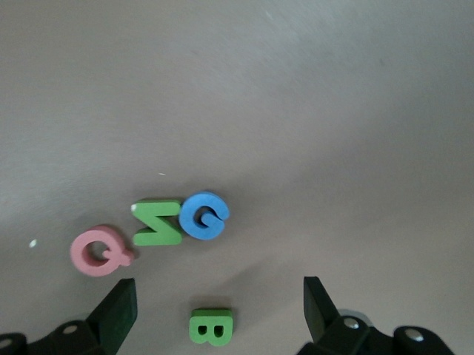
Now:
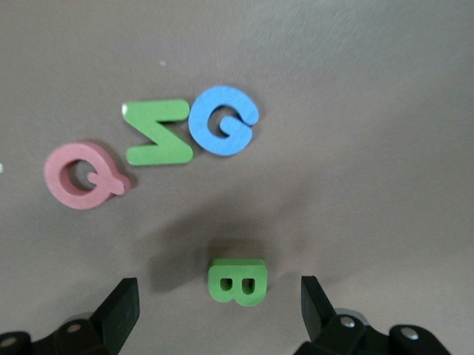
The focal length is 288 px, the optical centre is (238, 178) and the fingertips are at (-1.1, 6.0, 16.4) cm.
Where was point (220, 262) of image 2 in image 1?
[198, 313]
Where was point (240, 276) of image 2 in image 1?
[213, 324]
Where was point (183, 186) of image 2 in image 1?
[173, 259]
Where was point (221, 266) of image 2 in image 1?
[199, 317]
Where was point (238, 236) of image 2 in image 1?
[212, 294]
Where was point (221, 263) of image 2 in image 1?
[199, 314]
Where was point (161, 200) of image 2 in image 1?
[156, 269]
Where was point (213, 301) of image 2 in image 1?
[192, 342]
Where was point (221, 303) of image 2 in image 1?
[198, 344]
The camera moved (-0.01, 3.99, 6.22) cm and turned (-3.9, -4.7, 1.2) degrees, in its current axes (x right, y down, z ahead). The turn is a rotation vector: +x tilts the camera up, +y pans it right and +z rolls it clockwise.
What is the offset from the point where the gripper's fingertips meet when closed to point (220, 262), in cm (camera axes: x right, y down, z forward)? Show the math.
Match in image 1: (198, 313)
Lens distortion: small, but the point shifts too little to triangulate reliably
Depth by eye: about 15.2 cm
Right of the camera = (x - centre x) * depth / focal length = (220 - 238) * 15.2 / 288 = -0.9 cm
Down from the camera = (y - centre y) * depth / focal length = (262 - 178) * 15.2 / 288 = 4.4 cm
Offset = (right, down, depth) - fingertips = (-0.9, 4.4, 15.2) - (-1.1, 6.0, 16.4) = (0.2, -1.6, -1.2) cm
Would closing now pinch that exact spot? maybe
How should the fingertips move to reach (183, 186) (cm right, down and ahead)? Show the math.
Match in image 1: (173, 259)
Lens distortion: small
Without the rotation = (173, 259) rotated by (3.9, 4.7, -1.2) degrees = (200, 238)
Parallax in y = 238 - 186 = 52 px
Pixels from centre = 238 - 178 = 60 px
Depth = (focal length * move down - pixels from centre * move ahead) / parallax = (288 * 3.99 - 60 * 6.22) / 52 = (1149.12 - 373.2) / 52 = 775.92 / 52 = 14.9 cm
Right of the camera = (x - centre x) * depth / focal length = (183 - 238) * 14.9 / 288 = -2.8 cm
Down from the camera = (y - centre y) * depth / focal length = (186 - 178) * 14.9 / 288 = 0.4 cm
Offset = (right, down, depth) - fingertips = (-2.8, 0.4, 14.9) - (-1.1, 6.0, 16.4) = (-1.7, -5.6, -1.5) cm
Would closing now pinch that exact spot? no
